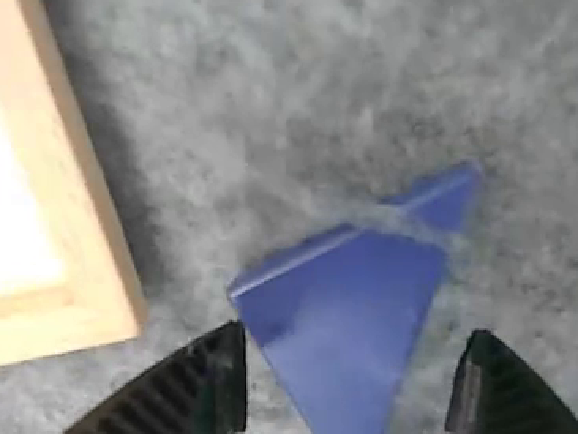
### At what distance from the camera does point (545, 172) appear (centimeters)? Reply in plain English.
About 11.8 cm from the camera.

### Depth of point (354, 333) from the viewer (centimeters)? Reply in plain English.
Its depth is about 12.2 cm.

### What is the range offset of point (269, 409) behind point (394, 10) (centimeters)? Reply in plain English.
My estimate is 3.0 cm.

### Depth of point (572, 166) from the viewer (centimeters)? Reply in plain English.
I'd estimate 11.7 cm.

### Distance of point (352, 63) from the lens (centimeters)? Reply in plain English.
Close to 11.2 cm.

### How far away from the viewer does point (101, 209) sit (centimeters)? Reply in plain English.
11.7 cm from the camera.

### What's the distance between point (545, 172) and point (354, 333) (centimeters)? Reply in plain English.
They're about 4.1 cm apart.

### Any idea how far point (352, 63) is from point (394, 10) (centimeters)? Reply in plain English.
Approximately 1.0 cm.

